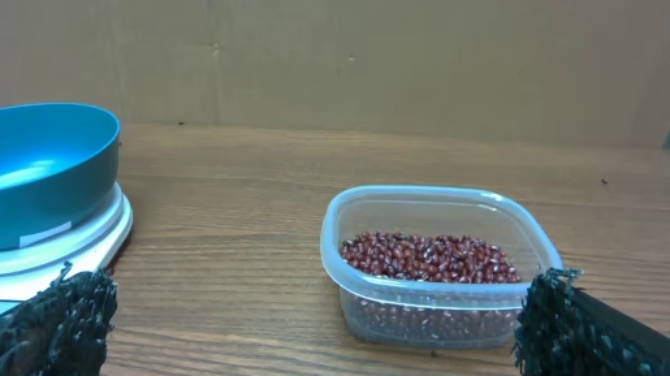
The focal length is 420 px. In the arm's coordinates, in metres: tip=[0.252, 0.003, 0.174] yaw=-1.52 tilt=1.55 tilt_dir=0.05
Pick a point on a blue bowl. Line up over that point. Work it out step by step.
Blue bowl: pixel (16, 164)
Spot straight below the gripper: below the image
Gap right in the image: about -0.292 m
Gap up in the image: about 0.282 m
Image right, in the arm's axes = (cos(yaw), sin(yaw)) = (cos(-1.52), sin(-1.52)) = (0.051, -0.999)
Image up, in the arm's axes = (-sin(yaw), cos(yaw)) = (0.999, 0.051)
Move = gap right * image right + gap up * image up = -0.292 * (0.051, -0.999) + 0.282 * (0.999, 0.051) = (0.267, 0.306) m
New position = tip + move = (0.252, 0.003) + (0.267, 0.306) = (0.519, 0.309) m
Distance to move = sqrt(0.267^2 + 0.306^2) = 0.406 m
Lined up before the move (within 0.02 m)? 0.406 >= 0.02, so no
